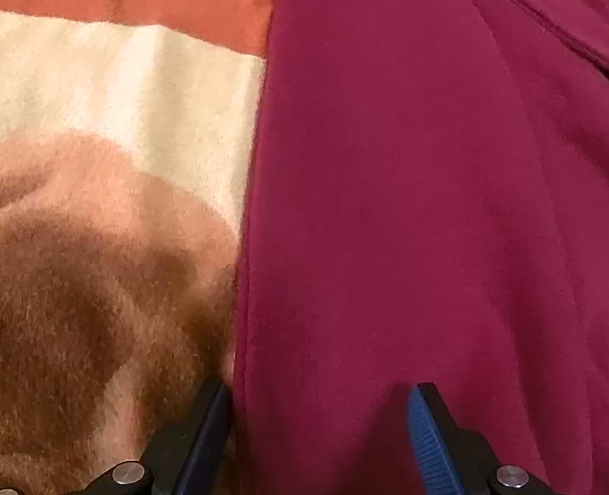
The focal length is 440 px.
camera depth of the spot at 127,195 (inches) = 5
camera depth of the spot at 236,237 (inches) = 5
camera depth of the spot at 547,215 (inches) = 6
camera depth of the spot at 566,149 (inches) = 8
camera depth of the spot at 382,180 (inches) = 6
camera depth of the spot at 199,367 (inches) = 5
3D distance between the spot at 199,367 and the spot at 382,180 (inches) = 3
